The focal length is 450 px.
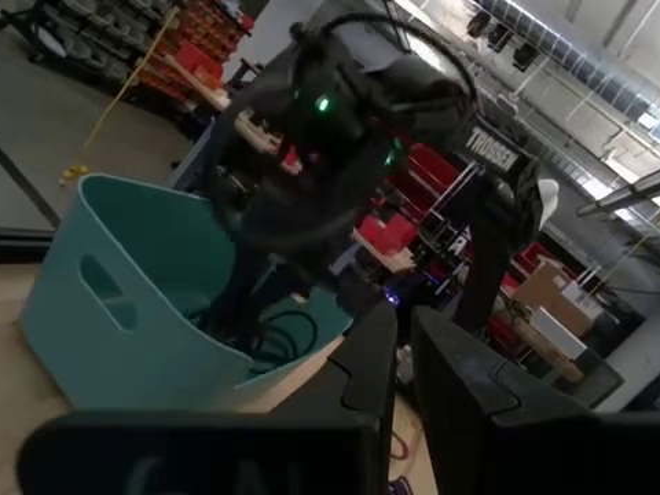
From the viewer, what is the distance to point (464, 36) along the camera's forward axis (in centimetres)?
400.1

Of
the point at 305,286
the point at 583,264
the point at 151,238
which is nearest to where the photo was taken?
the point at 305,286

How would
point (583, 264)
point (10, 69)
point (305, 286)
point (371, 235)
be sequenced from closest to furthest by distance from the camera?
1. point (305, 286)
2. point (371, 235)
3. point (10, 69)
4. point (583, 264)

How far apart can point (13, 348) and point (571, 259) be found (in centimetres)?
449.9

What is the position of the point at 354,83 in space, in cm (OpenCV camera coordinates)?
(1.8, -11.6, 31.5)

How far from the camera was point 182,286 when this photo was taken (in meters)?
0.52

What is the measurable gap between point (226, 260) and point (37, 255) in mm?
191

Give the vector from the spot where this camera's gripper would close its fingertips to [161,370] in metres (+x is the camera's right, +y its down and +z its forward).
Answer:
(-0.122, 0.056, 0.173)

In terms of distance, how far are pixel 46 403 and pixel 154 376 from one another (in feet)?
0.27

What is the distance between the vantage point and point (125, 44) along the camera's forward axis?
12.251 feet

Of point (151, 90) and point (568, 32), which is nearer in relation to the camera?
point (568, 32)

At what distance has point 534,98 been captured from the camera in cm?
379.7

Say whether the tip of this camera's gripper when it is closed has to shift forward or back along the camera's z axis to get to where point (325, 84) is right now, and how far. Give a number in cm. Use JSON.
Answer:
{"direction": "forward", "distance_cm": 18.8}

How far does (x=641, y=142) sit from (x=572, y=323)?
1916mm

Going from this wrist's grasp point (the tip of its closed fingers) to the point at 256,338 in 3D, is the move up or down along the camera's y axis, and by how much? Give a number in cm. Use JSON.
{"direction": "down", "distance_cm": 6.0}

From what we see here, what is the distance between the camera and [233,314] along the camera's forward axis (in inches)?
14.48

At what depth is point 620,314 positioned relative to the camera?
3971mm

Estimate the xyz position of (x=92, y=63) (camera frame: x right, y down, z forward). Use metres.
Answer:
(-1.857, -1.446, 3.657)

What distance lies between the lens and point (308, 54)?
1.006 ft

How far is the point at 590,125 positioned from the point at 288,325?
4.05 m

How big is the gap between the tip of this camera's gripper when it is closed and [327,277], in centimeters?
23.8

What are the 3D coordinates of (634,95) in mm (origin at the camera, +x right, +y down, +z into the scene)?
(2157, -1078, 2962)

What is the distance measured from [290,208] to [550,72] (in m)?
4.20

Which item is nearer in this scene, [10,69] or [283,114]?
[283,114]

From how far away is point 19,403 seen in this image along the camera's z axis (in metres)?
0.29

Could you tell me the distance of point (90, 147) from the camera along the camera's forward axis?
109.57 inches
